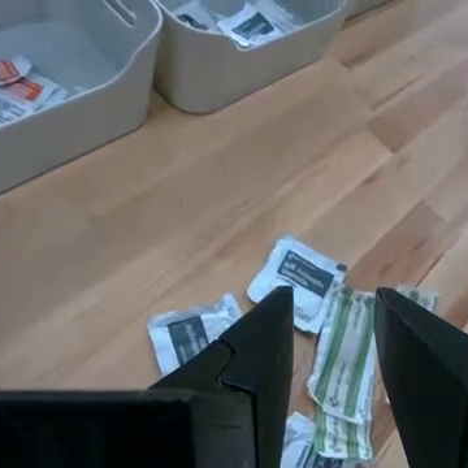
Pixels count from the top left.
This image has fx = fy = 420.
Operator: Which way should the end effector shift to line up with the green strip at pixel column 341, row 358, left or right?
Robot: right
